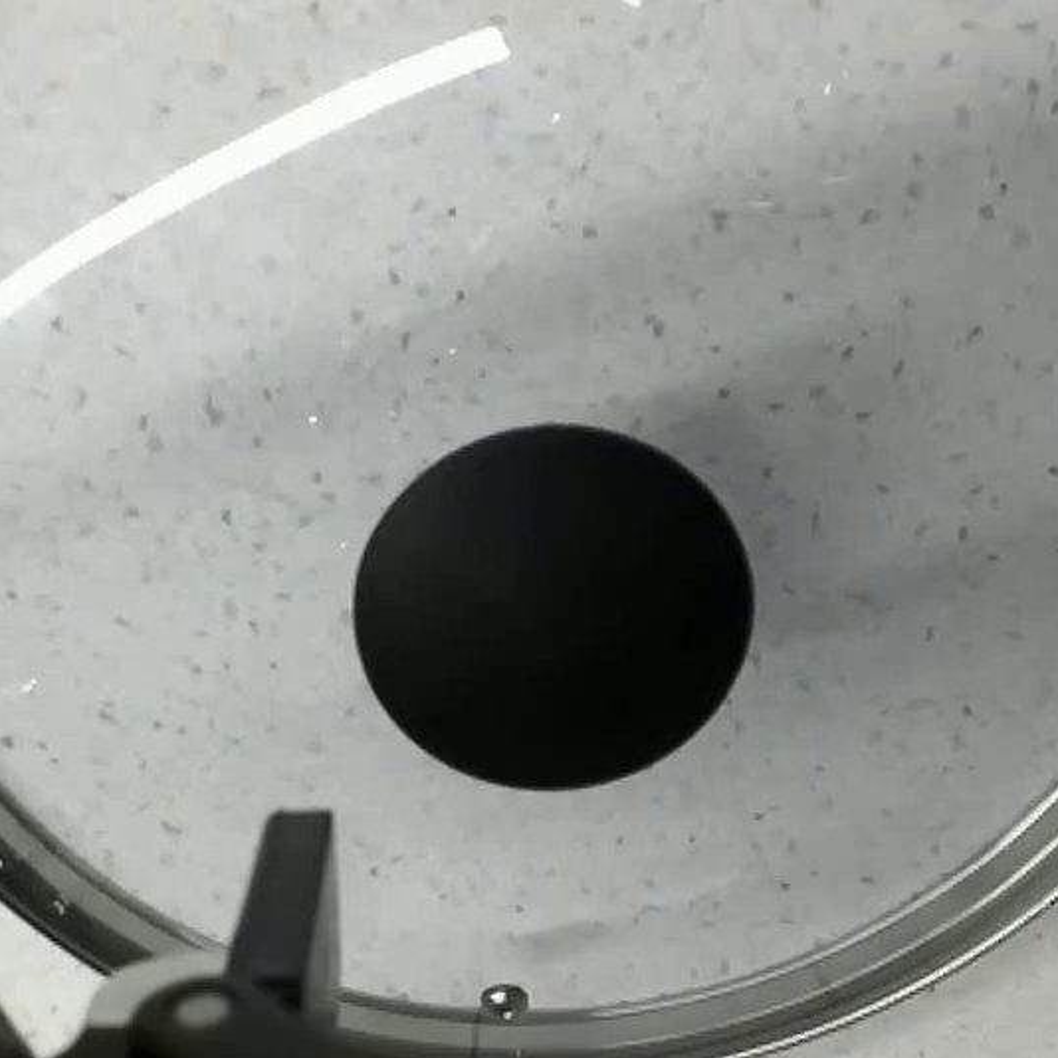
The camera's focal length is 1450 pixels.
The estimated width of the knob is 58 mm.
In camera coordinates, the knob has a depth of 209 mm.
